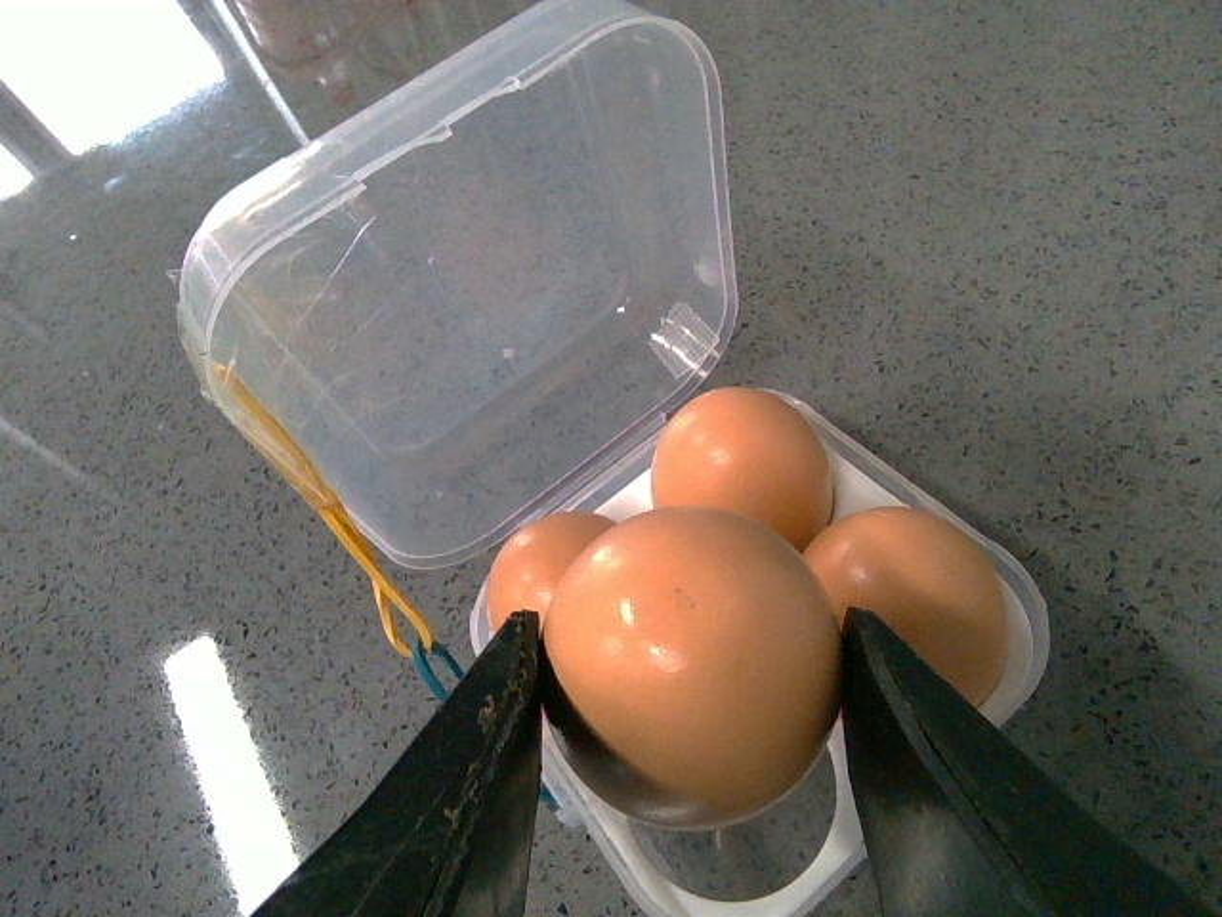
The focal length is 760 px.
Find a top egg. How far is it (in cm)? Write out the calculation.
Position in the image: (739, 453)
Opposite edges: (660, 433), (832, 486)
Size in the image = √((832 - 660)² + (486 - 433)²) = 180 px
Actual size ≈ 3.7 cm
Distance = focal length × actual size / size in the image = 760 × 3.7 / 180 = 15.6 cm
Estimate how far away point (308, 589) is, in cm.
24.3
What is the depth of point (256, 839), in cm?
20.0
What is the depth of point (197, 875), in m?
0.198
